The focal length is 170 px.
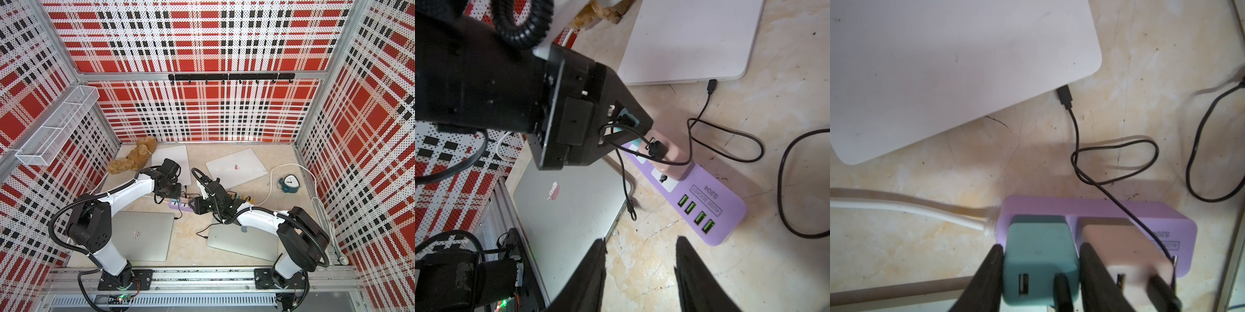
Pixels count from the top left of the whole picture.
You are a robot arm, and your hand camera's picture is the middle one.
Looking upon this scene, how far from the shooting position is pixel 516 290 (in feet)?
1.102

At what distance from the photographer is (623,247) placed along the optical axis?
23.8cm

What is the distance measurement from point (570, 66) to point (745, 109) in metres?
0.189

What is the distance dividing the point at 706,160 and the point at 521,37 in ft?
0.631

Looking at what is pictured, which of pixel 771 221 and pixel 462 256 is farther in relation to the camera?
pixel 462 256

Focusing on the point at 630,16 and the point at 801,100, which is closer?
the point at 801,100

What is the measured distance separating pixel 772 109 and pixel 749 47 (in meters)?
0.072

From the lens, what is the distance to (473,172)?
21.73 inches

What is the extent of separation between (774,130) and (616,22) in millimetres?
388

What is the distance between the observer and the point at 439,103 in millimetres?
91

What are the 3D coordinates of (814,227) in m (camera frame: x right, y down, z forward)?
(0.157, 0.054, 0.129)

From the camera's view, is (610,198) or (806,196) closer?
(806,196)

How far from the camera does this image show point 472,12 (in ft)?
1.385

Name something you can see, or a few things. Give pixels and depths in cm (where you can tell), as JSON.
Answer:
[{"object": "thin black cable", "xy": [625, 184]}, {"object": "silver laptop", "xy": [571, 211], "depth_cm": 30.9}]

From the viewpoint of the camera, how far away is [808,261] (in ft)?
0.417

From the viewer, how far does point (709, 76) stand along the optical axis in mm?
206

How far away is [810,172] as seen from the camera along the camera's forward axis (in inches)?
5.45

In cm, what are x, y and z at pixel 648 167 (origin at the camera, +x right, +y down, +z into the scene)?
(3.3, 1.3, 21.0)
